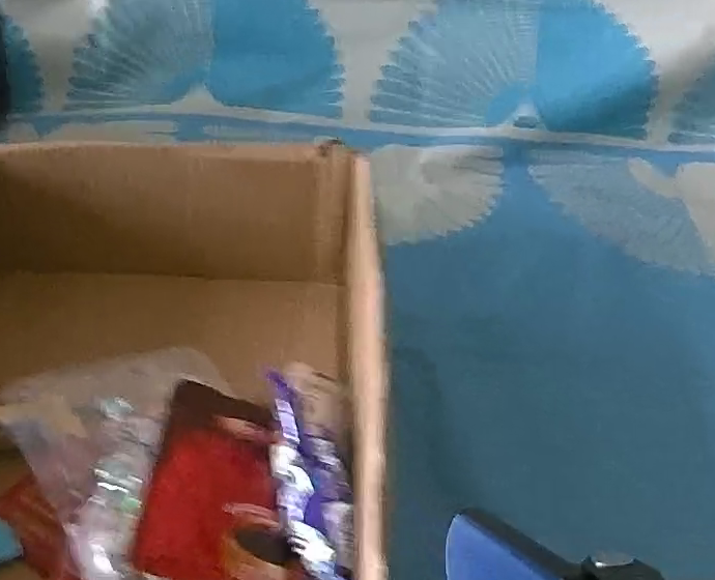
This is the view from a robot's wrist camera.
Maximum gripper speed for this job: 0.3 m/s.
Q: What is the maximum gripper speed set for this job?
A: 0.3 m/s
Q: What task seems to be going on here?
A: It looks like packaged items are being put into or taken out of a cardboard box.
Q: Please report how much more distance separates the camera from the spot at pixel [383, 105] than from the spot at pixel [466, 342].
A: 18.2 cm
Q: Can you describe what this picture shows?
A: An open cardboard box with a red packet, a purple wrapper and clear plastic inside sits on a blue and off-white patterned cloth, with a blue and black object at the bottom edge.
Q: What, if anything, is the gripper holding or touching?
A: Nothing that can be seen
